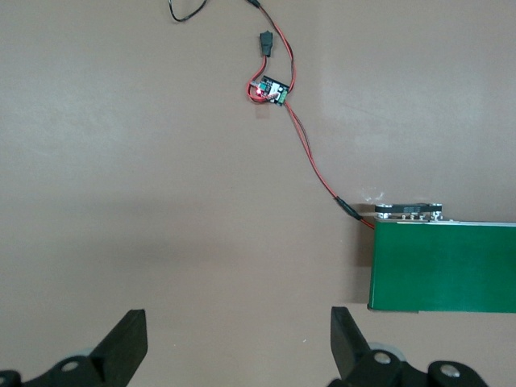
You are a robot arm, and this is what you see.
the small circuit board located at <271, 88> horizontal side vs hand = right
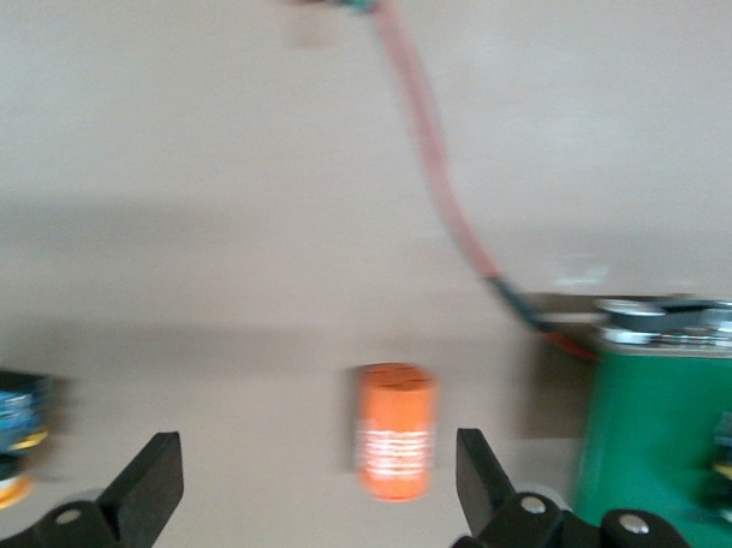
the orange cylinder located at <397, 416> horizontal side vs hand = right
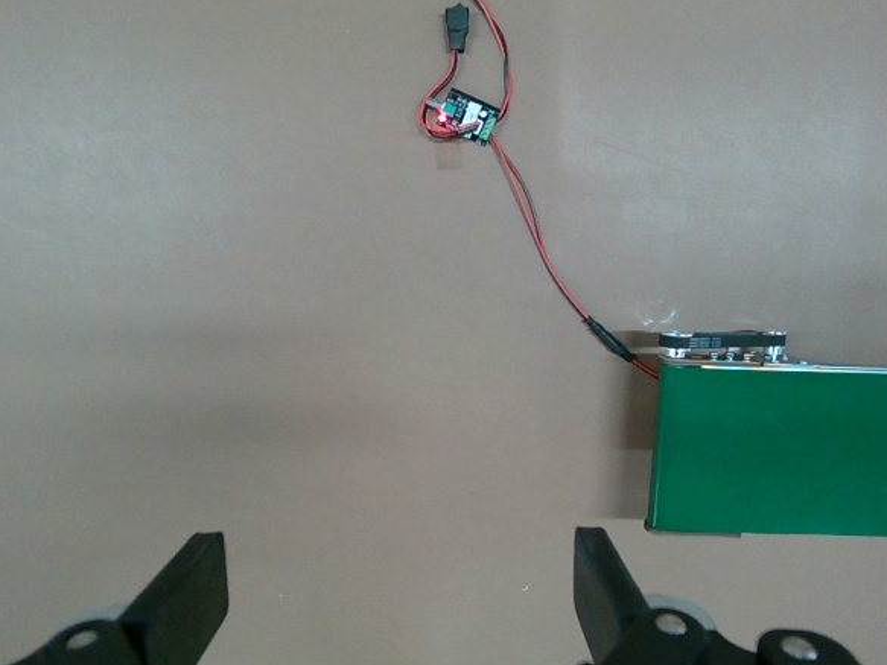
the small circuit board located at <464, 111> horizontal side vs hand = right
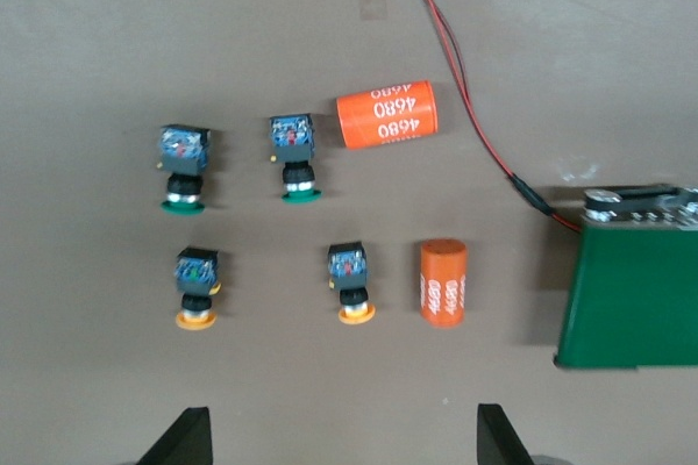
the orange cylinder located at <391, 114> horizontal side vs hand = right
